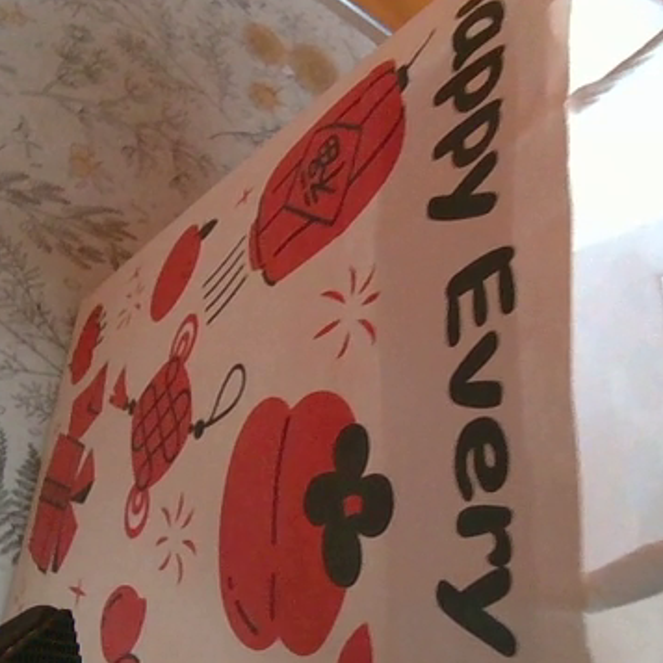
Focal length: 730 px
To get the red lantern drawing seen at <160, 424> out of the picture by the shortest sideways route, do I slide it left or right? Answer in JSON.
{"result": "left"}

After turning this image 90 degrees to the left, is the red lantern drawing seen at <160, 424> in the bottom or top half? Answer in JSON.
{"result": "bottom"}

